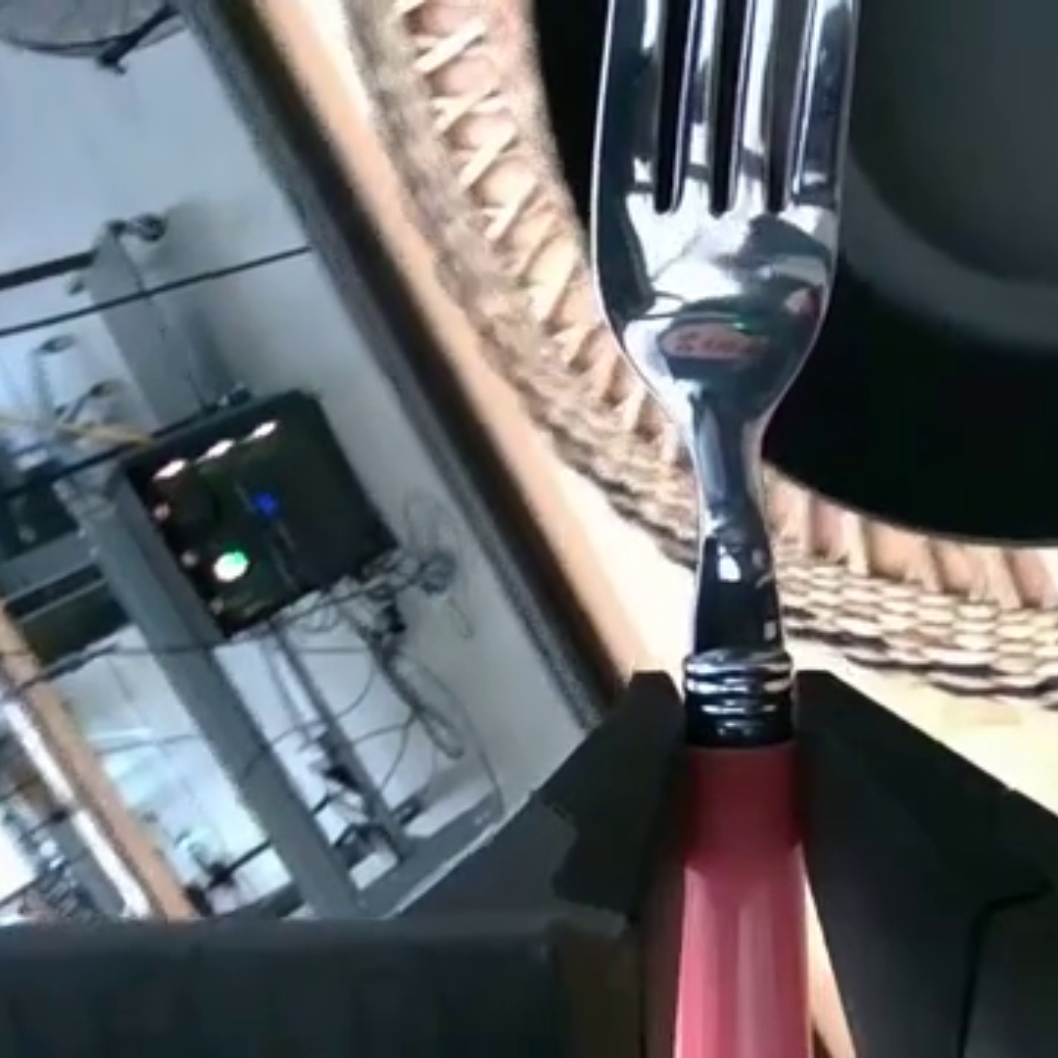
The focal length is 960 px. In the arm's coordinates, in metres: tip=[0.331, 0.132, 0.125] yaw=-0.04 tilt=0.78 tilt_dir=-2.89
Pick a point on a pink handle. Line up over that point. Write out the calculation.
Pink handle: pixel (742, 897)
Going straight down, the gripper lands at: (1035, 467)
Error right in the picture ~ 0.015 m, after correcting for the viewing angle (in raw pixels, the point is left of the landing spot)
Error up in the picture ~ -0.004 m
Picture right, in the arm's axes = (cos(yaw), sin(yaw)) = (cos(-0.04), sin(-0.04)) = (0.999, -0.040)
Picture up, in the arm's axes = (-sin(yaw), cos(yaw)) = (0.040, 0.999)
Move = error right * picture right + error up * picture up = 0.015 * (0.999, -0.040) + (-0.004) * (0.040, 0.999) = (0.015, -0.005) m
Goal = tip + move = (0.331, 0.132) + (0.015, -0.005) = (0.346, 0.127) m
Distance to move = sqrt(0.015**2 + (-0.005)**2) = 0.016 m
Lined up already (within 0.02 m)? 0.016 < 0.02, so yes
